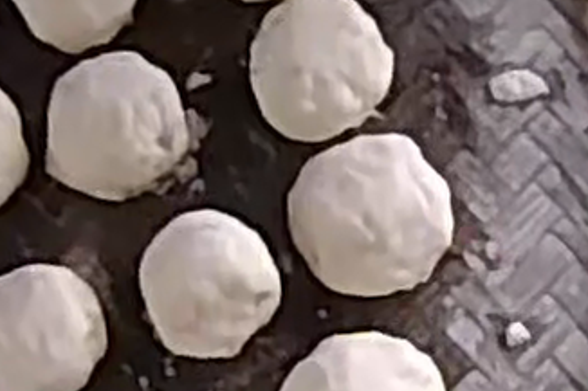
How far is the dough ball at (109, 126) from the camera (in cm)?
76.8
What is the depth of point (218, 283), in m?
0.724
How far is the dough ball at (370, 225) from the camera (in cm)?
77.1
